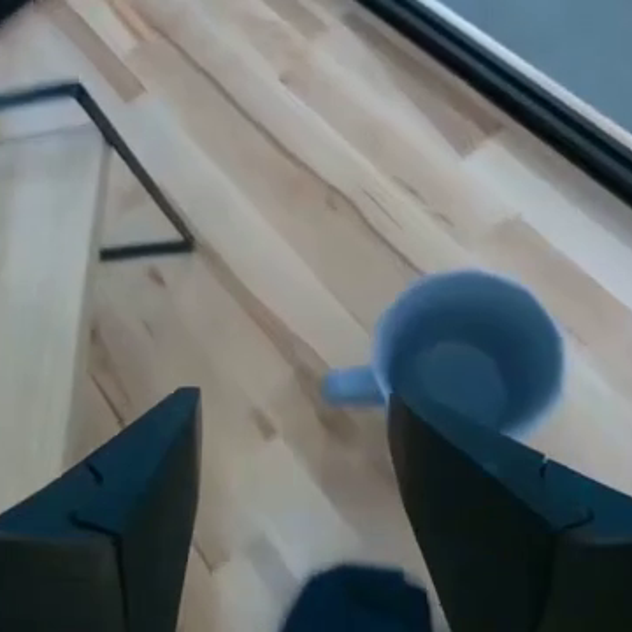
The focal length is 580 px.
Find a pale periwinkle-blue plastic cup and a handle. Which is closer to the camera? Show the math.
Pale periwinkle-blue plastic cup: at (466, 348), depth ~ 35.6 cm
Handle: at (350, 388), depth ~ 29.6 cm
Depths: 29.6 < 35.6
Closer: handle
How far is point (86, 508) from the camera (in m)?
0.062
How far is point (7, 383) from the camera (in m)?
0.273
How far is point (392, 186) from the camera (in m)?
0.421
